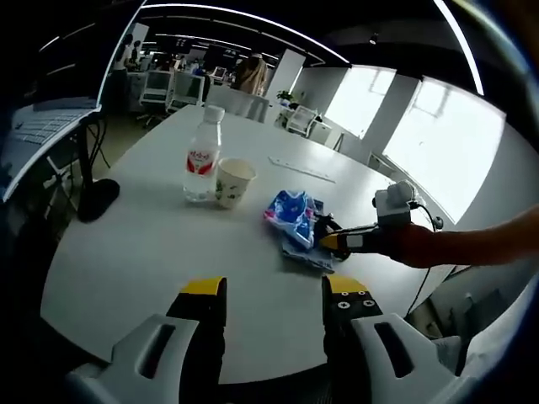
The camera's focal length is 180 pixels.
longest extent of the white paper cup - 93 mm
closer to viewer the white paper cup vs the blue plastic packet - the white paper cup
